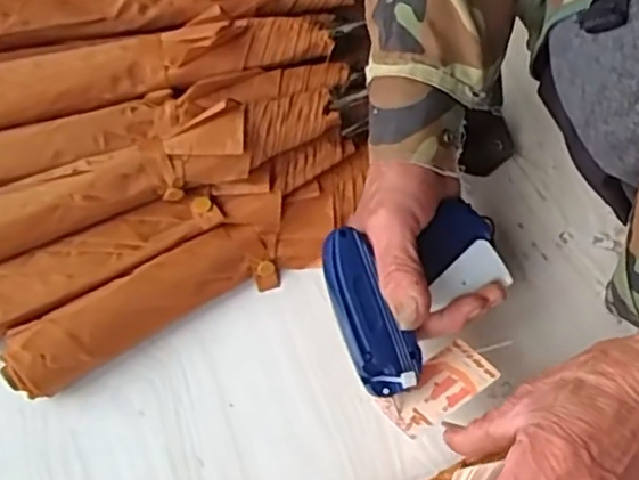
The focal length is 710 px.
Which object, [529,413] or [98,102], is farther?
[98,102]

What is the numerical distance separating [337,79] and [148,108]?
0.443 ft

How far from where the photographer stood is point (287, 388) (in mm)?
494

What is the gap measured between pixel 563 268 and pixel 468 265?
0.110 meters

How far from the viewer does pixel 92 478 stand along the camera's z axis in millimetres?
470

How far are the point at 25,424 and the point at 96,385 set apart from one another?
0.162 ft

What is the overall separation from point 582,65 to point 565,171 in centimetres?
16.8

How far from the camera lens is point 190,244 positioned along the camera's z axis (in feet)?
1.660

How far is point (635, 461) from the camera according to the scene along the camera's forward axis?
34.9 cm

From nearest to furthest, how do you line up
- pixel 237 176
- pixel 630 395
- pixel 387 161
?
pixel 630 395
pixel 387 161
pixel 237 176

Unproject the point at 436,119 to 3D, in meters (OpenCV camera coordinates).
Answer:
(0.077, -0.077, 0.453)

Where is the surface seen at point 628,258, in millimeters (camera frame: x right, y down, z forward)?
(191, 11, 418)

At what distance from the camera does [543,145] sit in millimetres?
570

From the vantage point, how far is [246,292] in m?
0.526

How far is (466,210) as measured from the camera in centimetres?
46.7

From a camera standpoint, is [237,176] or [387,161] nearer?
[387,161]

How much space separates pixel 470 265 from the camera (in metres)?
0.457

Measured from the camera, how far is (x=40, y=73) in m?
0.504

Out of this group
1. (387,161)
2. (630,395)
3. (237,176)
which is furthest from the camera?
(237,176)

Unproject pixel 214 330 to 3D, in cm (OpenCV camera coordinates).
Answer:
(-7.0, 6.4, 51.3)

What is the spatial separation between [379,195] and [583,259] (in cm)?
19.2

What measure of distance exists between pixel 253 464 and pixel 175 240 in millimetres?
160

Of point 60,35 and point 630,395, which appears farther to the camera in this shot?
point 60,35
